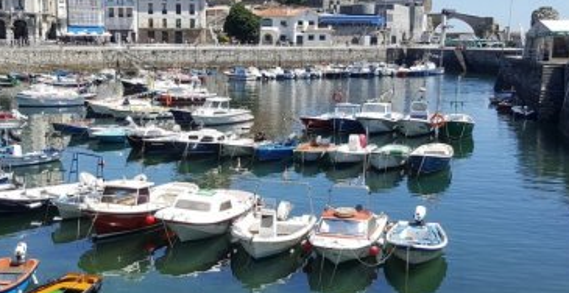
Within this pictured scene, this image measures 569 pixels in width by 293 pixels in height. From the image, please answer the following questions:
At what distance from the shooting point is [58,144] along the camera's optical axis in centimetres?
4491

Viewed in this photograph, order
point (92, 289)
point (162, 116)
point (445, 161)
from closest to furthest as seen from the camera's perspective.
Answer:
point (92, 289)
point (445, 161)
point (162, 116)

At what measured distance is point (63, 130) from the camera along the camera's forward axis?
48.3m

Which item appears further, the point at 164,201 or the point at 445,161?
the point at 445,161

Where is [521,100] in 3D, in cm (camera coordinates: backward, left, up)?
(-6845, -2273, 438)

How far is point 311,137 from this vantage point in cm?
4827

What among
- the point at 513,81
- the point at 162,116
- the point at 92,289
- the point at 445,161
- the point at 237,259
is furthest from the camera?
the point at 513,81

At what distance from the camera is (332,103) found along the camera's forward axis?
236ft

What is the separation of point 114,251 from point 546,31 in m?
51.3

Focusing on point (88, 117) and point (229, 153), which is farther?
point (88, 117)

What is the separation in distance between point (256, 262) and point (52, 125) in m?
33.6

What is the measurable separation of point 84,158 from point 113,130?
5122 mm

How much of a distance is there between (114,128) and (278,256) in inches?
1018

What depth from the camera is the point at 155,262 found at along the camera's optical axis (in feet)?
75.2

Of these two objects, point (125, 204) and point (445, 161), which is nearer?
point (125, 204)

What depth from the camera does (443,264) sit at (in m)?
22.9

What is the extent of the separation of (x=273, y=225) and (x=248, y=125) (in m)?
31.8

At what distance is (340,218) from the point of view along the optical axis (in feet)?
73.8

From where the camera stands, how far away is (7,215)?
89.5 feet

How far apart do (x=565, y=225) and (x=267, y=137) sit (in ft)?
80.9

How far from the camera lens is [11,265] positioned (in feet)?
63.3

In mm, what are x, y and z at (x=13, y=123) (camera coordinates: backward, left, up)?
(-48708, 19132, 1595)

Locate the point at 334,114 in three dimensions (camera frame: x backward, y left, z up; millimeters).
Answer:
(-50918, -3579, 2293)
